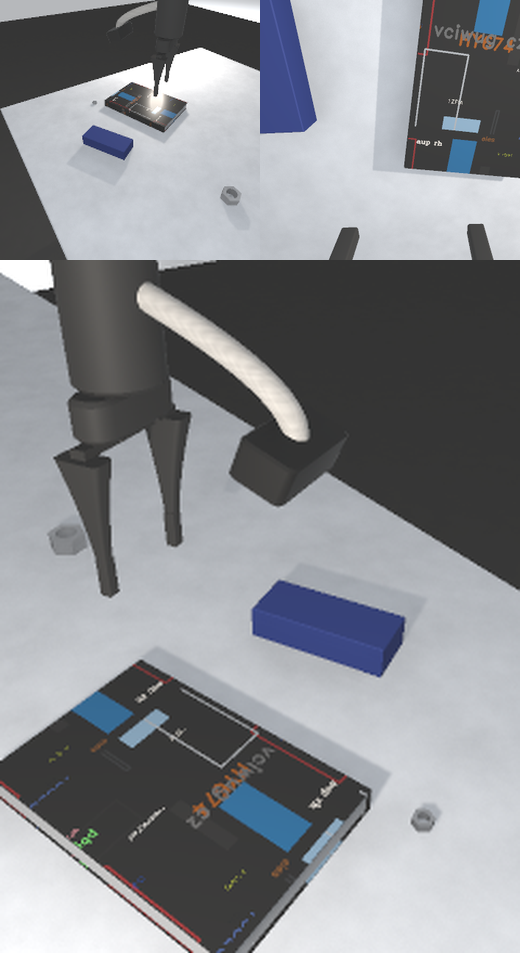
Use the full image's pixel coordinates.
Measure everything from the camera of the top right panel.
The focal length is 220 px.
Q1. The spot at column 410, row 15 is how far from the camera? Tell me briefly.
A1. I'd estimate 19.1cm.

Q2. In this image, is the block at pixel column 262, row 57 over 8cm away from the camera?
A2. Yep

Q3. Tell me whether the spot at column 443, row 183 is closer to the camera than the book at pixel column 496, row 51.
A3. Nope

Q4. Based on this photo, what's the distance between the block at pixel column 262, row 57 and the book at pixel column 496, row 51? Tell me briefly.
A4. ~19.1cm

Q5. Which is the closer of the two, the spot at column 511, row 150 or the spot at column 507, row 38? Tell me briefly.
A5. The spot at column 507, row 38, by the look of it.

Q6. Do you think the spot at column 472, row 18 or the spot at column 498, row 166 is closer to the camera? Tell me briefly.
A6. The spot at column 472, row 18 sits closer.

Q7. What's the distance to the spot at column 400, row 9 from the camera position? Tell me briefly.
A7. Estimated at 19.0cm.

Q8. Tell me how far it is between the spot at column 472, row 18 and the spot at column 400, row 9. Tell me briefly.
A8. approx 6.4cm

